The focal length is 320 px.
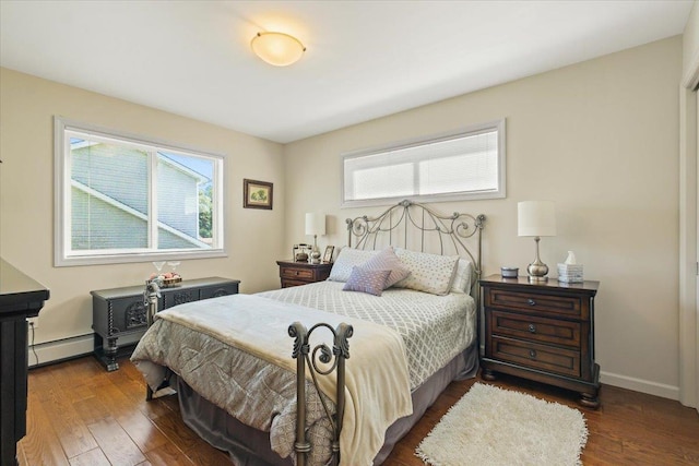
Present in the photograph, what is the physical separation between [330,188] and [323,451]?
3.54 metres

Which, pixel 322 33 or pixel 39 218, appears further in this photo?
pixel 39 218

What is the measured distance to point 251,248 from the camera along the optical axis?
4.67 m

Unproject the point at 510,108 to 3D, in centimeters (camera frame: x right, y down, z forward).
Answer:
(151, -117, 302)

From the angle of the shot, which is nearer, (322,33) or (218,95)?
(322,33)

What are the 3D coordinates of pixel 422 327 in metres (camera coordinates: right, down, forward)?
(0.46, 0.60, 2.04)

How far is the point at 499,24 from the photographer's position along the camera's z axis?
2219 mm

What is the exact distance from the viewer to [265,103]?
3525 mm

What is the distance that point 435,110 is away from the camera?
3.49 metres

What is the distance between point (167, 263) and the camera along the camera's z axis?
379cm

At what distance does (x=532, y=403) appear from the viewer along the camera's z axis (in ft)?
7.32

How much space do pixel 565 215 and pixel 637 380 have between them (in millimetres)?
1356

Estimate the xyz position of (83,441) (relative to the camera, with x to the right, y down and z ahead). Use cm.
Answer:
(-155, 122, 188)

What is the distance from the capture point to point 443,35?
234 centimetres

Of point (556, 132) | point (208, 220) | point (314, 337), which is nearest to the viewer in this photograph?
point (314, 337)

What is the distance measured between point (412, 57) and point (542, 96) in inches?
49.1

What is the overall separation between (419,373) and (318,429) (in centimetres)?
83

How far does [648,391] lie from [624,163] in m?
1.74

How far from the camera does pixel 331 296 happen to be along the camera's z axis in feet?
8.98

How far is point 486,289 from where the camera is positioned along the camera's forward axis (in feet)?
8.66

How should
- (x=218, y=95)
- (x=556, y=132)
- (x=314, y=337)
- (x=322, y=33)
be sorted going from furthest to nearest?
(x=218, y=95), (x=556, y=132), (x=322, y=33), (x=314, y=337)

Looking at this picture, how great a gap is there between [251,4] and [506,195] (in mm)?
2571

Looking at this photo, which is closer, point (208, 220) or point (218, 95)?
point (218, 95)
